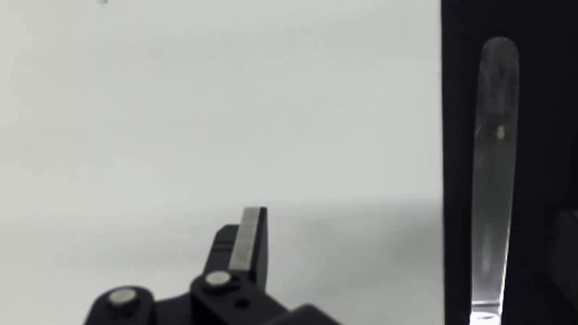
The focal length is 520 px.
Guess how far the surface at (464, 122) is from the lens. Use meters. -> 0.190
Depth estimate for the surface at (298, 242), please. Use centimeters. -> 22.2
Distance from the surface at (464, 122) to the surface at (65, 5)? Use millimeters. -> 150
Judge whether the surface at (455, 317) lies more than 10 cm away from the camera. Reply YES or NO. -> YES.
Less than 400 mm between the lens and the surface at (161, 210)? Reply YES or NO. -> YES.
